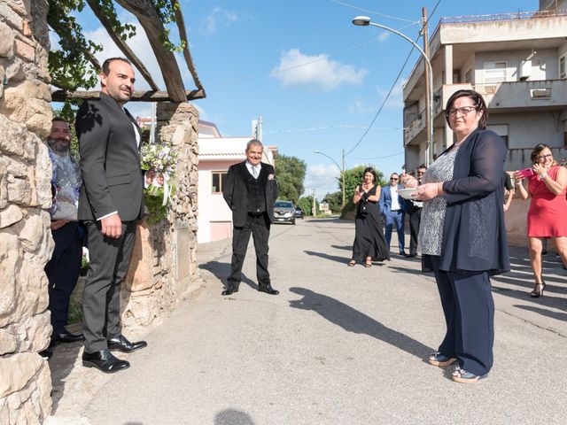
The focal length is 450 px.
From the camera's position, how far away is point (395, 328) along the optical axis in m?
4.38

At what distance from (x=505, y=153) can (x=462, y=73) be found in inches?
948

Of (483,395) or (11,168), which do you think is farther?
(483,395)

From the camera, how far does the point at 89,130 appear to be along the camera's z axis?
3.10 m

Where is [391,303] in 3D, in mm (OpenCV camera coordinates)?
(1315, 1110, 5504)

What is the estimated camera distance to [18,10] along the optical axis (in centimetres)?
232

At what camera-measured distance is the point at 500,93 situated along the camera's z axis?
2153cm

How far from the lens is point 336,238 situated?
16.5 m

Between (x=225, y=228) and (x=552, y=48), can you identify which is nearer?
(x=552, y=48)

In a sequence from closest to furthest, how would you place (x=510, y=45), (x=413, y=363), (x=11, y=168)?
(x=11, y=168), (x=413, y=363), (x=510, y=45)

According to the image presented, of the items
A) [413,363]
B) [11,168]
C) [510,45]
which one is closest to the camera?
[11,168]

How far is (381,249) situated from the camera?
28.9ft

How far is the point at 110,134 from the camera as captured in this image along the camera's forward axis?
127 inches

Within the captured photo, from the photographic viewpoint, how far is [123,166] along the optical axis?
331 centimetres

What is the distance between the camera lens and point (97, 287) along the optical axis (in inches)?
126

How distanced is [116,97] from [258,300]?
3.06m

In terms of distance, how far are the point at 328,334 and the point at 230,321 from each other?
1037mm

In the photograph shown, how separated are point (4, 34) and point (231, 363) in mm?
2521

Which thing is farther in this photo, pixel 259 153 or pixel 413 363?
pixel 259 153

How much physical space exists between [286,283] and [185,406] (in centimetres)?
420

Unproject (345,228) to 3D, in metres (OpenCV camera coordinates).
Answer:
(3.28, 0.87, 23.98)

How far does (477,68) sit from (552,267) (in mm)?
17193

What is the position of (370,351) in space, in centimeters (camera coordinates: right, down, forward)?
(71, 113, 366)
